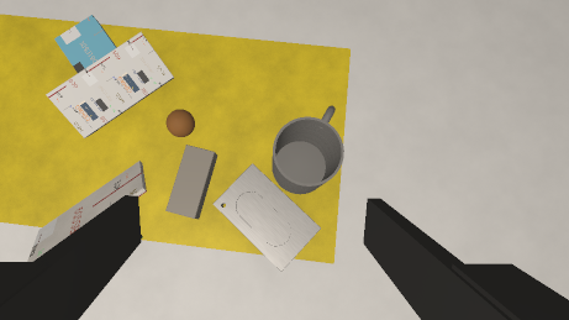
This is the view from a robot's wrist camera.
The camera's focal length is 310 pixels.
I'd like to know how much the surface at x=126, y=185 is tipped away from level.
48°.
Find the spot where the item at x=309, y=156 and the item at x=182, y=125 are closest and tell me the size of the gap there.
4.7 inches.
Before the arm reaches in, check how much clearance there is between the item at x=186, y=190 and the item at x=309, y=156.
3.2 inches.
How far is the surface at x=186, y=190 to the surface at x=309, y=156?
7.0 inches.
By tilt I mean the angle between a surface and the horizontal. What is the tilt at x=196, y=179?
0°.
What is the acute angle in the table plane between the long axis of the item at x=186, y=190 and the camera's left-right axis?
76°.
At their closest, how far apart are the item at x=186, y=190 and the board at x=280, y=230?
0.6 inches.
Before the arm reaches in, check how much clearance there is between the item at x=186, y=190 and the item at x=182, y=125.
0.6 inches.
